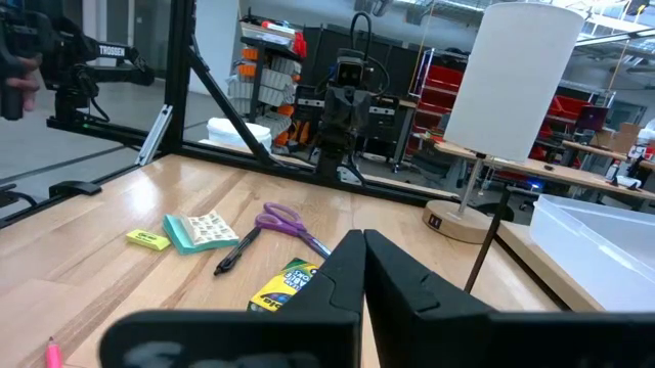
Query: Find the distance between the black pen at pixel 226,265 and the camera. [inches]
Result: 15.5
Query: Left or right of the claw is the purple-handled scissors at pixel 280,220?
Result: left
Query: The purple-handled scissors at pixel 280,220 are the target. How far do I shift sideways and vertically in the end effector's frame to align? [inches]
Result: 3.5 to the left, then 7.2 down
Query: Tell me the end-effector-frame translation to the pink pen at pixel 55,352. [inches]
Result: 8.5 to the left, then 5.8 down, then 3.6 forward
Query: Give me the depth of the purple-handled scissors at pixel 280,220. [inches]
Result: 21.0
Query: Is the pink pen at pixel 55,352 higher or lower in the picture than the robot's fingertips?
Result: lower
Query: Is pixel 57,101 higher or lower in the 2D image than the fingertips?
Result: higher
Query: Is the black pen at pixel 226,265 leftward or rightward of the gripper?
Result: left
